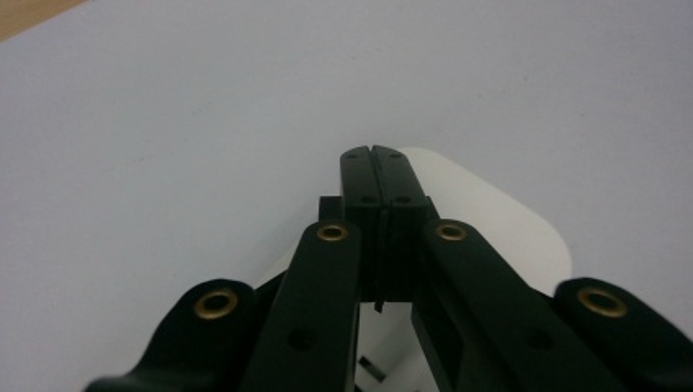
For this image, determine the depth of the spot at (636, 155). Depth: 15.4 centimeters.
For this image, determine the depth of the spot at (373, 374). Depth: 8.1 centimeters.
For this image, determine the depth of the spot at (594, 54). Depth: 18.5 centimeters.
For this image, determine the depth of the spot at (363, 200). Depth: 8.7 centimeters.
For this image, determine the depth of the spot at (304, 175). Depth: 15.6 centimeters.
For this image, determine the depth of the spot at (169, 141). Depth: 16.8 centimeters.
